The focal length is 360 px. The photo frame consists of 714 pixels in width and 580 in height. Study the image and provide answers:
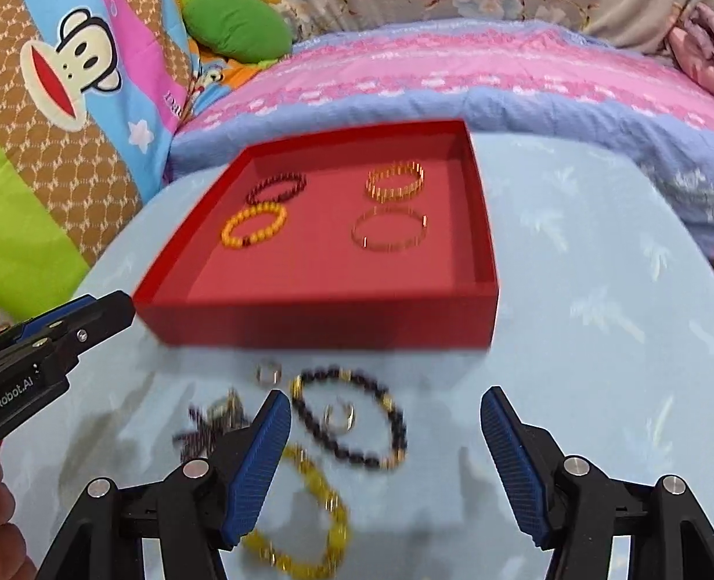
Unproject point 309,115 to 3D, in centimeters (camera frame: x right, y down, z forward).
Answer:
(-7.1, -24.5, 46.3)

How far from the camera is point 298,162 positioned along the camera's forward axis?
0.378 m

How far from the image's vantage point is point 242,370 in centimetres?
22.2

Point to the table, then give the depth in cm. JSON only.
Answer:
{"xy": [617, 323], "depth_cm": 18.2}

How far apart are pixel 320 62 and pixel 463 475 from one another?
845mm

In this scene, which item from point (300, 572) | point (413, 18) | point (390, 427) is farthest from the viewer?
point (413, 18)

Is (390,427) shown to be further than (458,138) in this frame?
No

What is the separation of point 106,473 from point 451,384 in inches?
9.52

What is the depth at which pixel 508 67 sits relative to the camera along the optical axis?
51.1cm

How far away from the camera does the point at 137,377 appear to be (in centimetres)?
23.7

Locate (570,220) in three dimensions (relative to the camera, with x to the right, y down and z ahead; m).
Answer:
(0.173, -0.059, 0.254)

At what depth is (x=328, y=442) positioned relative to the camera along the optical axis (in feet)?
0.571

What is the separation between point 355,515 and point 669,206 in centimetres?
37.6

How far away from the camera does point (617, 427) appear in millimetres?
141

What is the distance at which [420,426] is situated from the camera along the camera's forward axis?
173mm

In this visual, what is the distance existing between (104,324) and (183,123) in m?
0.600

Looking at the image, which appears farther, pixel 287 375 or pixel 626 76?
pixel 626 76

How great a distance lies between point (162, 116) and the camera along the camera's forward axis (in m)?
0.514
